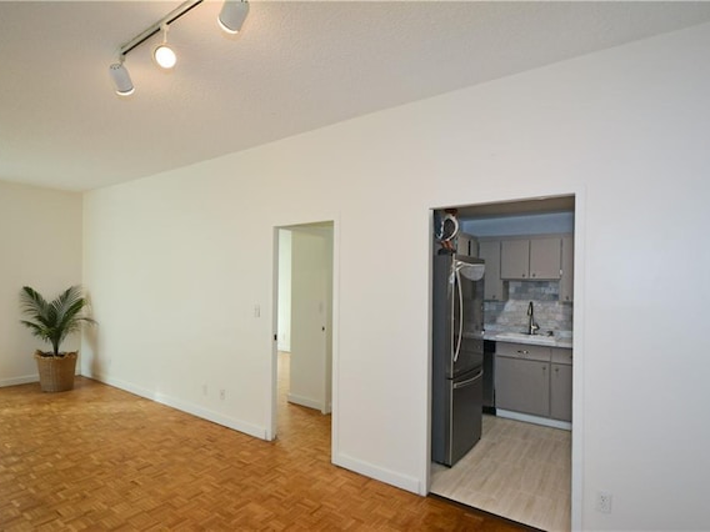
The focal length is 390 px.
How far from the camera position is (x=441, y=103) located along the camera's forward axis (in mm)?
2758

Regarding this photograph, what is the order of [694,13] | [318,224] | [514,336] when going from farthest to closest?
[514,336] > [318,224] > [694,13]

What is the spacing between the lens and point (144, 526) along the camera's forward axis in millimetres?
2428

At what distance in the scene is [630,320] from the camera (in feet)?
6.86

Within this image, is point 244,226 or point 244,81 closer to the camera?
point 244,81

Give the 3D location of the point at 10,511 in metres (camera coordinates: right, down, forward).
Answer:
(-2.25, 1.60, 2.59)

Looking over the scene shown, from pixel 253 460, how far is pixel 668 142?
3.63m

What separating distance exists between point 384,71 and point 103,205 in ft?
17.3

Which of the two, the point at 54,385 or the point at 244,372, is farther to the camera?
the point at 54,385

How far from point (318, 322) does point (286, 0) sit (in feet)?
11.2

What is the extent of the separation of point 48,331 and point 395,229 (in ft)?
17.6

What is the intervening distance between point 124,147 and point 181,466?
3.09 metres

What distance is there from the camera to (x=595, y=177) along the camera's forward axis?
2.21 m

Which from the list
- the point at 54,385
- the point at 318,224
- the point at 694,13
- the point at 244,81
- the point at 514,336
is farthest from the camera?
the point at 54,385

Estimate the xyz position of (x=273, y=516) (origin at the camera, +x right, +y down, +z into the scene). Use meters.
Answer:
(-0.53, 1.62, 2.53)

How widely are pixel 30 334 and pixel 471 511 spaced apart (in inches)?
254

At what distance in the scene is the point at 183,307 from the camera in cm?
462

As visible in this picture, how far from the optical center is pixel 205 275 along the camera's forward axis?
4.37m

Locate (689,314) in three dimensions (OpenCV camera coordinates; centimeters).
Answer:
(169, 24, 194)

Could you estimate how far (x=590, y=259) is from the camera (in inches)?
86.9

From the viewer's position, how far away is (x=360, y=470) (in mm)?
3077

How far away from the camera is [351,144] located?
3.21m

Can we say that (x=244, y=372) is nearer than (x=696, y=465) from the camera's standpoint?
No
